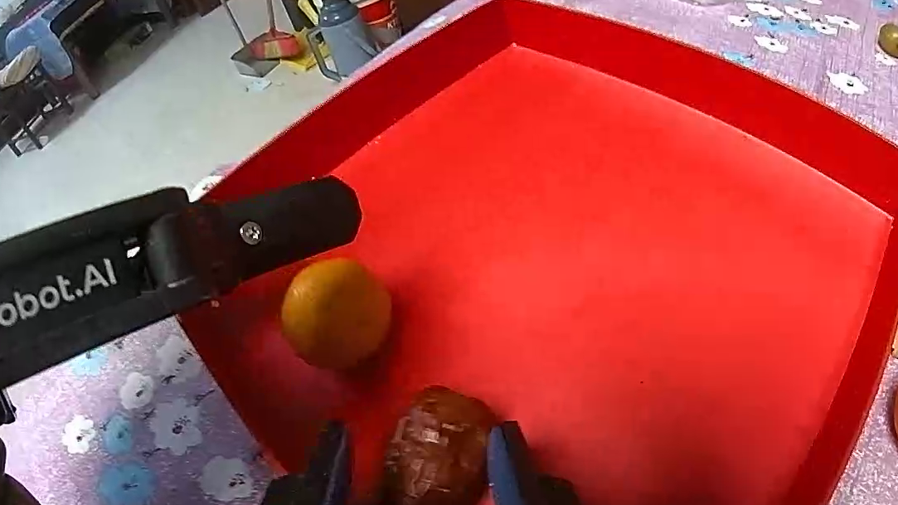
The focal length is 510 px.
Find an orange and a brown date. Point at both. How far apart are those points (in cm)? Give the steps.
Orange: pixel (335, 313), depth ≈ 14.9 cm
Brown date: pixel (430, 477), depth ≈ 12.3 cm
Offset in the image plane ≈ 4.9 cm
Depth offset = 14.9 - 12.3 = 2.6 cm
Distance = √(offset in the image plane² + depth offset²) = √(4.9² + 2.6²) = 5.5 cm
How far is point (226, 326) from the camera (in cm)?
19.8
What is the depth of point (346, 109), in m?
0.224
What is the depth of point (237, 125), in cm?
178.8
